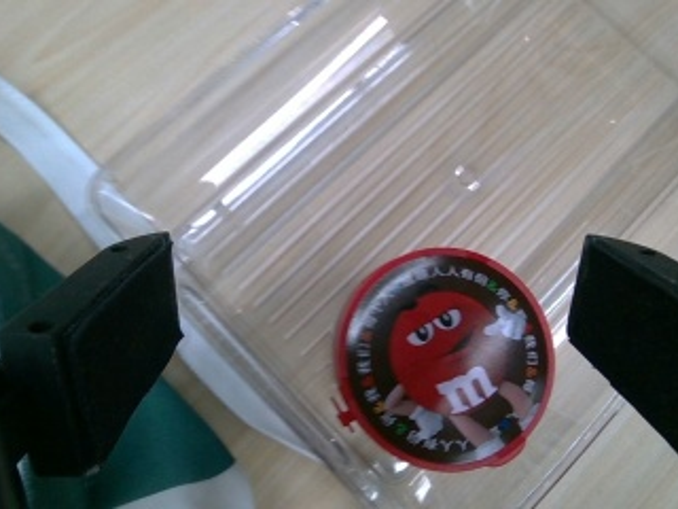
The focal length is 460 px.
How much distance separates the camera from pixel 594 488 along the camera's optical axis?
8.07 inches

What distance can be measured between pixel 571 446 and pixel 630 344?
0.492 feet

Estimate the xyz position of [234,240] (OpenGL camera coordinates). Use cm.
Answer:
(-4.9, 0.7, -21.6)

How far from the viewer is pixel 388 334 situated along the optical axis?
0.436 feet

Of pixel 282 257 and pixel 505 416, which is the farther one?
pixel 282 257

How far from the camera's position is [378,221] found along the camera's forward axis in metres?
0.221

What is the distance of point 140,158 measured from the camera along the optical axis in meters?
0.222

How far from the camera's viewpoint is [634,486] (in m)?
0.206

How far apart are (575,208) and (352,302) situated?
0.489ft

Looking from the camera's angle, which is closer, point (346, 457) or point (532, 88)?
point (346, 457)

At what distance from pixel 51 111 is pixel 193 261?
4.07 inches

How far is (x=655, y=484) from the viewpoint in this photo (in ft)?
0.678

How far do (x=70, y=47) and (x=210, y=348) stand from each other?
0.547ft

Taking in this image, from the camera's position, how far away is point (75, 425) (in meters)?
0.067

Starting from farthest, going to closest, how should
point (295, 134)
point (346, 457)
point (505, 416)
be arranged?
1. point (295, 134)
2. point (346, 457)
3. point (505, 416)

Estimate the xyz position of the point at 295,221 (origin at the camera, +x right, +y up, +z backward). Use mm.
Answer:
(-21, 16, -219)

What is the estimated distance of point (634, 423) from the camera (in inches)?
8.29

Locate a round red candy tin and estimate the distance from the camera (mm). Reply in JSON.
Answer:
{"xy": [443, 357], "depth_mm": 130}

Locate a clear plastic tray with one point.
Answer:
(369,160)
